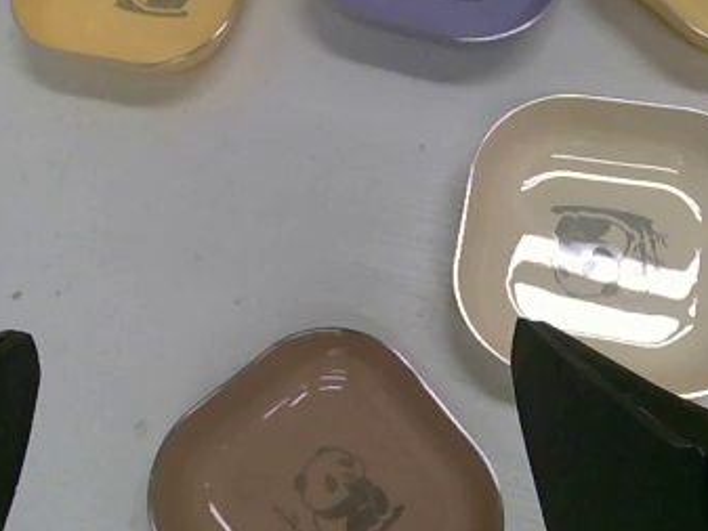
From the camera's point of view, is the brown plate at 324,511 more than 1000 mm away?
no

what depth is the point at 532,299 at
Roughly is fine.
I'd estimate 423 mm.

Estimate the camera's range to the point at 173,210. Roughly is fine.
Looks like 460 mm.

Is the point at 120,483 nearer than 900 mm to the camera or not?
yes

